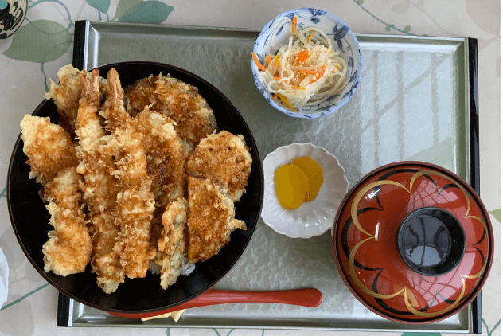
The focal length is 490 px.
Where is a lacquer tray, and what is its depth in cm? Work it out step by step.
Location: (356, 135)
Edges: (60, 298), (474, 123)
Size in the image = sqrt((474 - 60)**2 + (298 - 123)**2) = 449 px
Physical size ~ 40.6 cm
Depth = focal length * physical size / size in the image = 490 * 40.6 / 449 = 44.3 cm
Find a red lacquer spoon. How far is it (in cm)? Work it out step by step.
Location: (241, 298)
Edges: (109, 312), (321, 293)
Size in the image = sqrt((321 - 109)**2 + (312 - 293)**2) = 213 px
Physical size ~ 18.2 cm
Depth = focal length * physical size / size in the image = 490 * 18.2 / 213 = 41.9 cm
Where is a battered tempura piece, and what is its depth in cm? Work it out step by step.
Location: (98, 185)
Edges: (83, 73), (111, 291)
Size in the image = sqrt((111 - 83)**2 + (291 - 73)**2) = 220 px
Physical size ~ 16.6 cm
Depth = focal length * physical size / size in the image = 490 * 16.6 / 220 = 37.0 cm
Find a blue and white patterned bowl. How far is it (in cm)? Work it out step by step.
Location: (337, 41)
Edges: (273, 19), (352, 95)
Size in the image = sqrt((352 - 273)**2 + (95 - 19)**2) = 110 px
Physical size ~ 9.3 cm
Depth = focal length * physical size / size in the image = 490 * 9.3 / 110 = 41.4 cm
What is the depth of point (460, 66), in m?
0.46
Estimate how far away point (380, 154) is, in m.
0.44
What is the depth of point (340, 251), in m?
0.36
